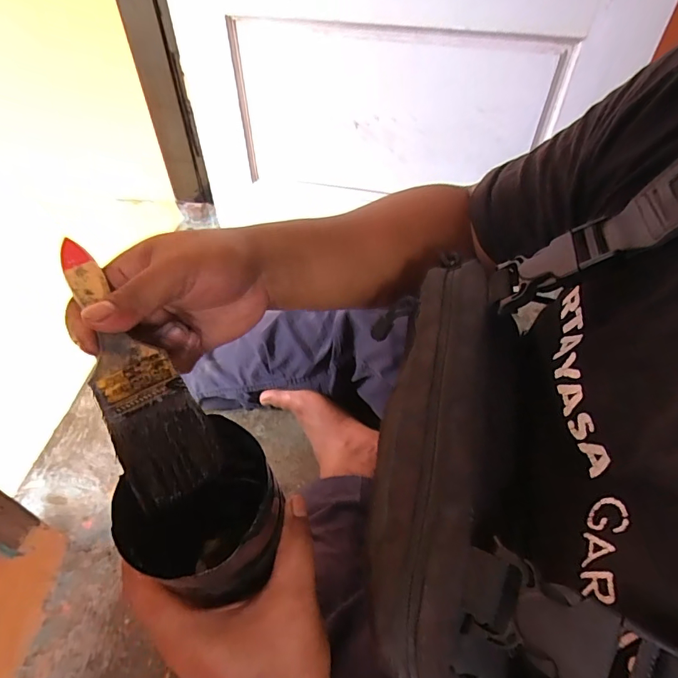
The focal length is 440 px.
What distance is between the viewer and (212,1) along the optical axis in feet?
2.221

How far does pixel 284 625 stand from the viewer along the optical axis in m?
0.244

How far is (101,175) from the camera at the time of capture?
1096mm

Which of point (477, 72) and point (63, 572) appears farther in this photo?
point (477, 72)

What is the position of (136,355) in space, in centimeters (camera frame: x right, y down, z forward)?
(-11.1, 0.9, 24.1)

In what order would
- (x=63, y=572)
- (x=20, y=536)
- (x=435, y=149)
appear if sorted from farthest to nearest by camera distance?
1. (x=435, y=149)
2. (x=63, y=572)
3. (x=20, y=536)

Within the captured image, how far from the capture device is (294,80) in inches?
29.79

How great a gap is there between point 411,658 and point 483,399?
129 millimetres

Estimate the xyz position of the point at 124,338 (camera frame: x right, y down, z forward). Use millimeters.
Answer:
(-119, -1, 245)

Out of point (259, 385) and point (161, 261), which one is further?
point (259, 385)

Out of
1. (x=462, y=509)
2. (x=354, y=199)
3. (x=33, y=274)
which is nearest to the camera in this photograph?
(x=462, y=509)

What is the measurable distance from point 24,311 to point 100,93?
2.268 feet

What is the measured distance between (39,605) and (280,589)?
0.436 meters

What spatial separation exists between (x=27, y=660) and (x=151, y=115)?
3.115 feet

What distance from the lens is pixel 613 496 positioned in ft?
0.716

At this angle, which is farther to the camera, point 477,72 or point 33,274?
point 33,274

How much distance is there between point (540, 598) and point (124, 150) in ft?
3.807

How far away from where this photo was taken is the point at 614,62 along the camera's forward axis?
63.6 centimetres

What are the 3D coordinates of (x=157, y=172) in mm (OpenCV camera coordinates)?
(-441, -403, 1073)

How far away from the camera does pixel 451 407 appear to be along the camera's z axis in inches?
9.50

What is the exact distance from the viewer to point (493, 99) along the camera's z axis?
67.5cm

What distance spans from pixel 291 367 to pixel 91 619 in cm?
37.2

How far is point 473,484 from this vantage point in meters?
0.212
